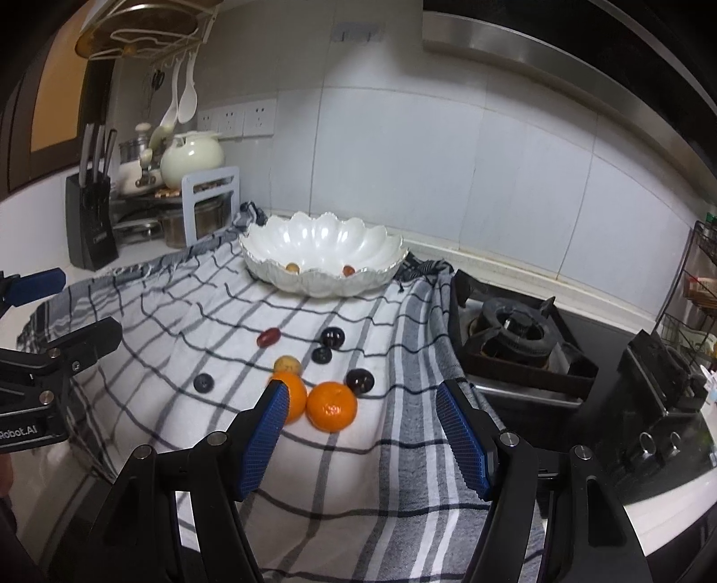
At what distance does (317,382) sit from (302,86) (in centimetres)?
57.9

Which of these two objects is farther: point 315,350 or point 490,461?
point 315,350

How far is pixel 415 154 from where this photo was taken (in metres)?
0.477

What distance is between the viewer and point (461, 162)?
462mm

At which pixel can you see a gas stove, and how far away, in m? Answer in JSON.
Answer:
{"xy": [516, 341], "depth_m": 0.290}

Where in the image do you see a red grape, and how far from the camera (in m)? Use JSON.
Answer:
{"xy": [269, 337], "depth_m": 0.303}

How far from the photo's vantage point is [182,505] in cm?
13.1

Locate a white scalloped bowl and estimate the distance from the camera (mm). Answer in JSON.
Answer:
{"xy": [321, 258], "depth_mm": 517}

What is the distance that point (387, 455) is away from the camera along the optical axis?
0.643 ft

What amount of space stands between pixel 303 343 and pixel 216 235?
0.365m

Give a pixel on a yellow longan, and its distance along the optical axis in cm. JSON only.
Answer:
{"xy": [287, 363], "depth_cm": 25.9}

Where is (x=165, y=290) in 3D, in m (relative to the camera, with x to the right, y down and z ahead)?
(-0.323, -0.029, 0.367)

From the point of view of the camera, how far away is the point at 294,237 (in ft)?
1.724

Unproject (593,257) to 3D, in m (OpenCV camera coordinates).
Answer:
(0.533, -0.117, 0.464)

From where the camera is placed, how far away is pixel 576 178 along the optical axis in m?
0.397

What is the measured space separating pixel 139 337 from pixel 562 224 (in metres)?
0.774

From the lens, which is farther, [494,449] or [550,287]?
[550,287]

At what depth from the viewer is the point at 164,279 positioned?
0.381m

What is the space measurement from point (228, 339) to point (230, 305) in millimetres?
75

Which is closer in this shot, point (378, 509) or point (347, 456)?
point (378, 509)

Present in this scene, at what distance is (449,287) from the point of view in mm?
389

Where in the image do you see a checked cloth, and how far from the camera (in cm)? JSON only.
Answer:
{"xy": [179, 323], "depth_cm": 30.8}

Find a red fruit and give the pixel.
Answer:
[348, 269]
